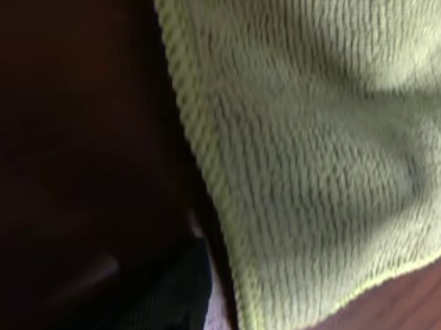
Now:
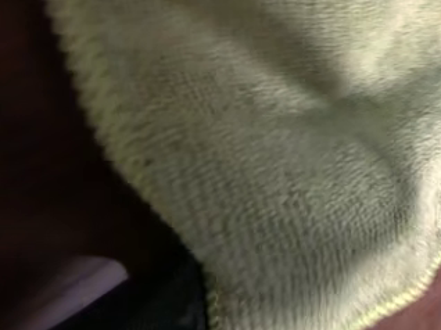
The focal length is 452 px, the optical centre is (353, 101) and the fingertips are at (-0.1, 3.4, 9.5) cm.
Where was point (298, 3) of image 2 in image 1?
out of view
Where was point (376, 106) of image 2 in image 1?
[425, 98]
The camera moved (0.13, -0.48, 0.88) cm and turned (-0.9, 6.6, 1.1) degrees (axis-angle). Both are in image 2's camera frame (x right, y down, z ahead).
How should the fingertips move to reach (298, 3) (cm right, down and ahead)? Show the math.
Same point in image 1: out of view, so can't triangulate
Depth by eye ≈ 10.3 cm
Right of the camera = (x - centre x) · depth / focal length = (298 - 353) · 10.3 / 452 = -1.3 cm
Down from the camera = (y - centre y) · depth / focal length = (3 - 101) · 10.3 / 452 = -2.2 cm
Offset = (right, down, depth) - fingertips = (-1.3, -2.2, 10.3) - (-0.1, 3.4, 9.5) = (-1.2, -5.6, 0.8) cm
Would the fingertips close on that exact spot? no
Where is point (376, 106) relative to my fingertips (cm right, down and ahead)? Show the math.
Same point in image 1: (425, 98)
Lens distortion: small
Corrected for the turn = (425, 98) rotated by (0.9, -6.6, -1.1) degrees = (372, 90)
Disparity in y = 90 - 106 = -16 px
Pixels from centre = 90 - 101 = -11 px
Depth = (focal length · move down - pixels from centre · move ahead) / disparity = (452 · (-0.48) - (-11) · 0.88) / (-16) = (-216.96 - (-9.68)) / (-16) = -207.28 / (-16) = 13.0 cm
Right of the camera = (x - centre x) · depth / focal length = (376 - 353) · 13.0 / 452 = 0.7 cm
Down from the camera = (y - centre y) · depth / focal length = (106 - 101) · 13.0 / 452 = 0.1 cm
Offset = (right, down, depth) - fingertips = (0.7, 0.1, 13.0) - (-0.1, 3.4, 9.5) = (0.8, -3.3, 3.5) cm
Would the fingertips close on that exact spot? no
